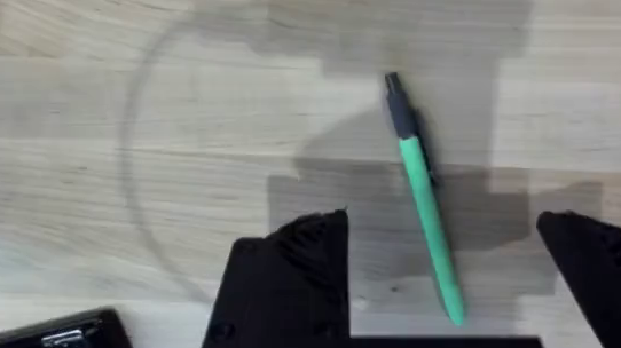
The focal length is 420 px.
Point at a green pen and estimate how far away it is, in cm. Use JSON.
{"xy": [417, 165], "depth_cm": 21.6}
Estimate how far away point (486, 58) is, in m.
0.210
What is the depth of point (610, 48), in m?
0.207
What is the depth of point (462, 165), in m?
0.224
